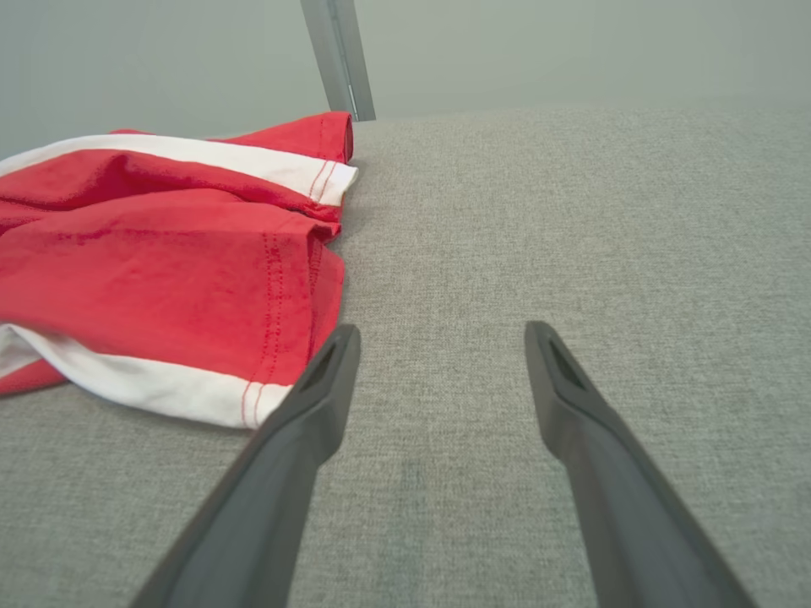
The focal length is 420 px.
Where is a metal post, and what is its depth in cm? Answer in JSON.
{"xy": [337, 54], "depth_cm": 63.8}
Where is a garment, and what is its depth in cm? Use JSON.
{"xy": [138, 269], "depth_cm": 18.4}
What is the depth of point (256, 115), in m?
0.704
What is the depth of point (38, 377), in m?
0.174
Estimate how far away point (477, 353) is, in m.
0.166
